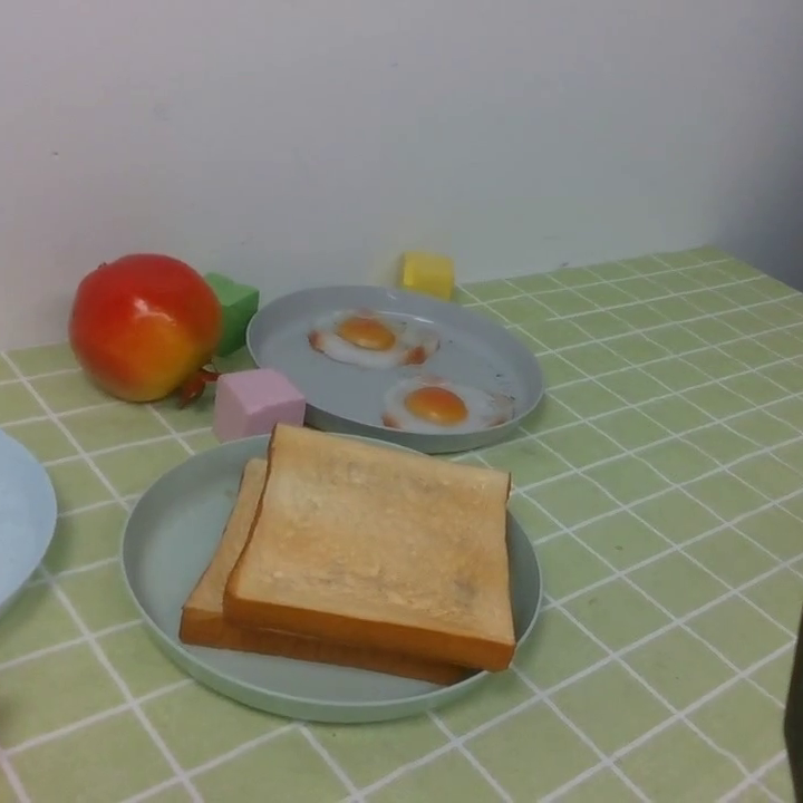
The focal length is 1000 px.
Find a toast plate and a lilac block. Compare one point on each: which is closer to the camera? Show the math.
Toast plate: pixel (318, 693), depth ≈ 41.2 cm
Lilac block: pixel (259, 397), depth ≈ 52.5 cm
Compare the depths: 41.2 < 52.5
Answer: toast plate
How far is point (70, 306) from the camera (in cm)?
59.7
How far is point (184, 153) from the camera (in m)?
0.59
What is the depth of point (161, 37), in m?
0.55
